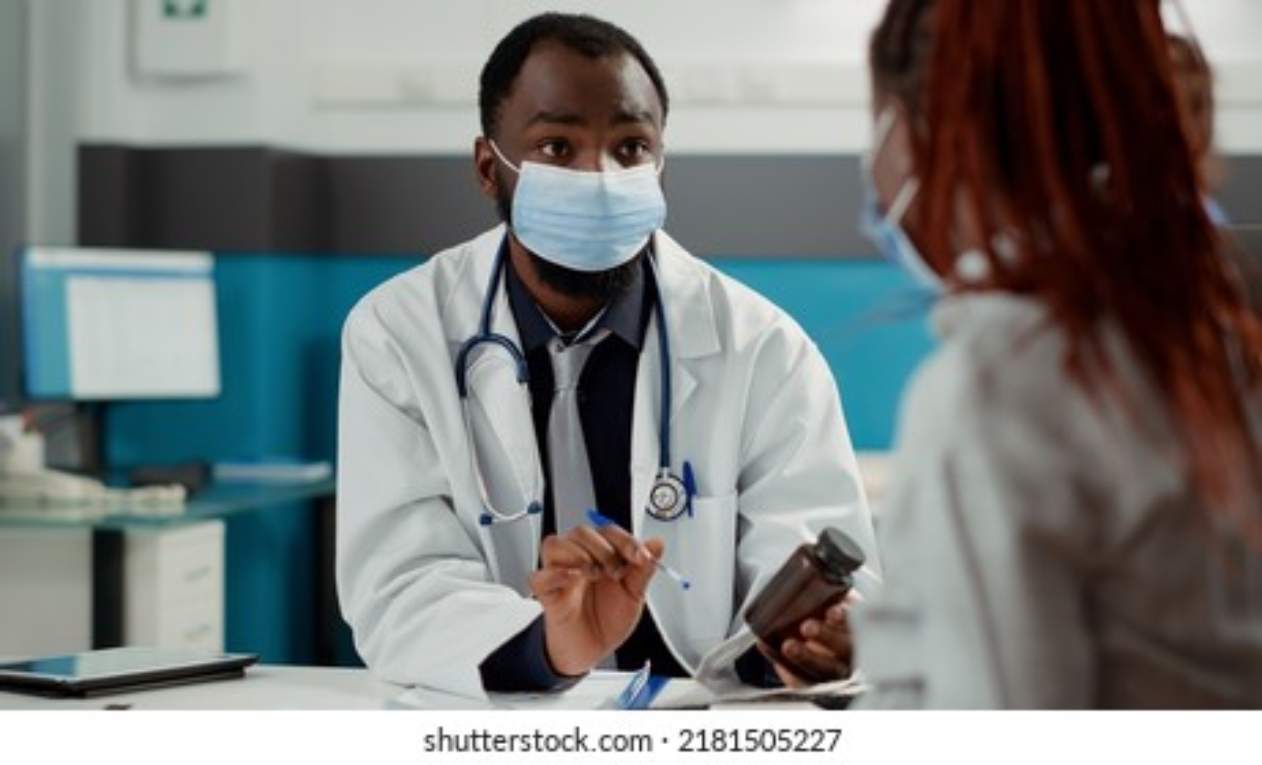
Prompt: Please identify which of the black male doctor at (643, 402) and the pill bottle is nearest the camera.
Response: The pill bottle is closer to the camera.

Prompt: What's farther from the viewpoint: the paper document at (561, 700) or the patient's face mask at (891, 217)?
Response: The paper document is farther.

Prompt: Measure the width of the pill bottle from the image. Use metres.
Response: 0.06 m or so.

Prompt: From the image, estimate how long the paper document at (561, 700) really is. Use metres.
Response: Roughly 0.31 m at its longest.

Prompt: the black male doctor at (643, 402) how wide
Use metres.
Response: My estimate is 0.58 m.

